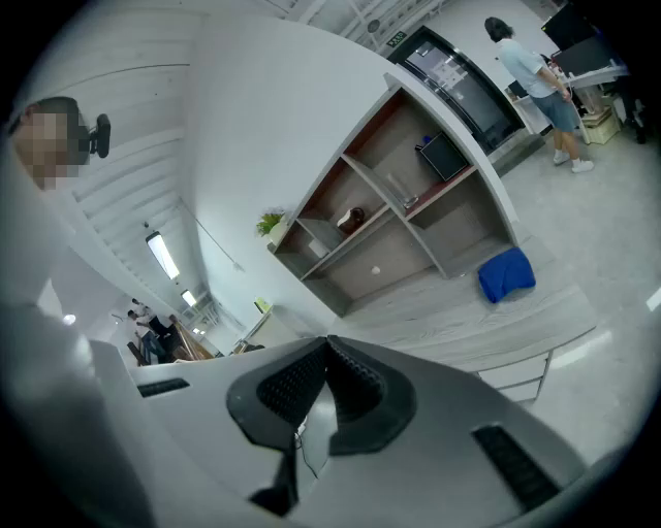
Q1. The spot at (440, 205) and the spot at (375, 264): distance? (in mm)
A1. about 384 millimeters

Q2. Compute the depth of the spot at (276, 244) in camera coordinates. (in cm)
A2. about 77.2 centimeters

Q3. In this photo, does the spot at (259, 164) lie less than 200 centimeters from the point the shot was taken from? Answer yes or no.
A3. yes

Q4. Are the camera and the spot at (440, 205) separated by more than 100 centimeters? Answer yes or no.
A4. no

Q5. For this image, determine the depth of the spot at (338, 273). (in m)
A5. about 0.888 meters

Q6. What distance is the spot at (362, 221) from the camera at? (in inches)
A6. about 22.4 inches

